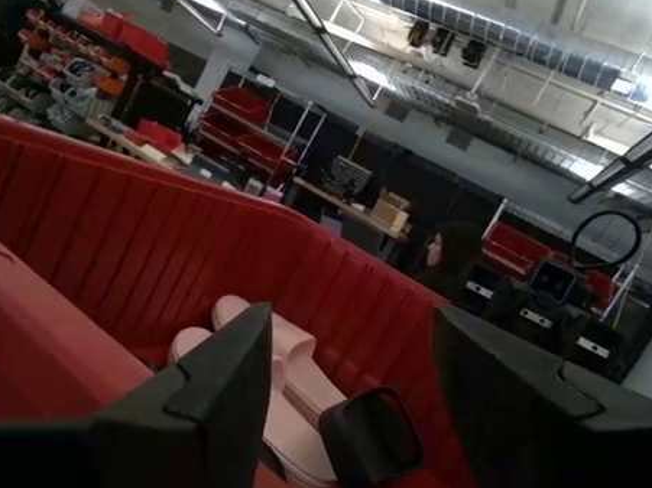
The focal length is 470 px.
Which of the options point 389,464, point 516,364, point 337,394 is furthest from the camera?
point 337,394

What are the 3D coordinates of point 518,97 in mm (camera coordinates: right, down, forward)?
(1959, -1499, 4833)

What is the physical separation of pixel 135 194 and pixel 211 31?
20.109ft

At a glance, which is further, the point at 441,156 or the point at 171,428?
the point at 441,156

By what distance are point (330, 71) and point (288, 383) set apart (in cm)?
567.9

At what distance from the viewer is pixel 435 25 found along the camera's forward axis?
15.567 feet

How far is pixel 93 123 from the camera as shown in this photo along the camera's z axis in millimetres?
2589

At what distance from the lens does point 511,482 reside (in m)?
0.07

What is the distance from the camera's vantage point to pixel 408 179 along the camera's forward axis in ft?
17.74

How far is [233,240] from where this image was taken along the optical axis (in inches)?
22.83

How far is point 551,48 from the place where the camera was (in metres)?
3.92

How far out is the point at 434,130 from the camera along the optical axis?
18.043 ft

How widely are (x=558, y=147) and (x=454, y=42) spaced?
1.57 meters

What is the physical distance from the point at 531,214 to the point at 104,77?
434.0 centimetres

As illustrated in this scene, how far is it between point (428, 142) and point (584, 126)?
5.210ft

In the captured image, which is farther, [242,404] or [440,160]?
[440,160]

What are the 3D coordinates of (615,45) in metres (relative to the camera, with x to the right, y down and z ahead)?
(2.280, -1.570, 3.747)

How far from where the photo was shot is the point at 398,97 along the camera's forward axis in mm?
5593

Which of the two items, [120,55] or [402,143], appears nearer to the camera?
[120,55]

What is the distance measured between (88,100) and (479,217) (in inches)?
158.61

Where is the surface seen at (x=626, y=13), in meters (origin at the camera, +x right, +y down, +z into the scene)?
(2.130, -1.636, 3.370)

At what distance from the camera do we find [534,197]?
5.23 metres

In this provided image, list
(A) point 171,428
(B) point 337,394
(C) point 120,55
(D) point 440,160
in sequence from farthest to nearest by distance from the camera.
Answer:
(D) point 440,160 → (C) point 120,55 → (B) point 337,394 → (A) point 171,428
